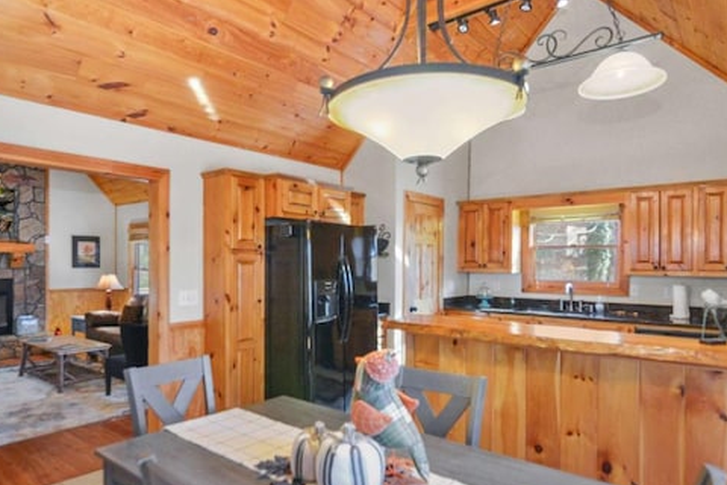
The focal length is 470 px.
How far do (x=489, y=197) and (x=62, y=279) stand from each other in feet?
22.0

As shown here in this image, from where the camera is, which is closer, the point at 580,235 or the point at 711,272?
the point at 711,272

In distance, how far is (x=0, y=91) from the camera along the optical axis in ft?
8.88

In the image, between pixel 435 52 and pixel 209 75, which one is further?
pixel 435 52

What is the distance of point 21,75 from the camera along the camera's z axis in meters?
2.69

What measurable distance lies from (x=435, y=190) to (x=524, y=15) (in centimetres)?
182

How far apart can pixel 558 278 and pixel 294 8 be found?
3879 millimetres

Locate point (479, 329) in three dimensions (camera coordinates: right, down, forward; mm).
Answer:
(588, 449, 2421)

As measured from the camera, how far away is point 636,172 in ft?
15.5

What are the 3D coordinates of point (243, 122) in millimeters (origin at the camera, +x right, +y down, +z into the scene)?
(-988, -974, 3864)

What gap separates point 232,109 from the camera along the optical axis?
12.1 ft

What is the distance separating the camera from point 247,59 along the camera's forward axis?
3330 millimetres

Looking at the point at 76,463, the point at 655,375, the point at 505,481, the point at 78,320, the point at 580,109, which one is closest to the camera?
the point at 505,481

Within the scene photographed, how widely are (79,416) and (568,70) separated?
19.3ft

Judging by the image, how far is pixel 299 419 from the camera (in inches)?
76.0

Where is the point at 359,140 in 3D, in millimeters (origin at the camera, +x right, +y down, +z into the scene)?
(-50, -1025, 4848)

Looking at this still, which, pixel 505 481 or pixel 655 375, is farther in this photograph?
pixel 655 375

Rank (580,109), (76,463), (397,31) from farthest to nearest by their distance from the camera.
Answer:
(580,109) > (397,31) > (76,463)

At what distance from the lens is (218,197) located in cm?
364

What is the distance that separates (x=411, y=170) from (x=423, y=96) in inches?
142

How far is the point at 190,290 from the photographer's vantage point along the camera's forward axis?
3.62 metres

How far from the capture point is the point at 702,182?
4.29 m

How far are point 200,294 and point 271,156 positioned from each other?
1.46 metres
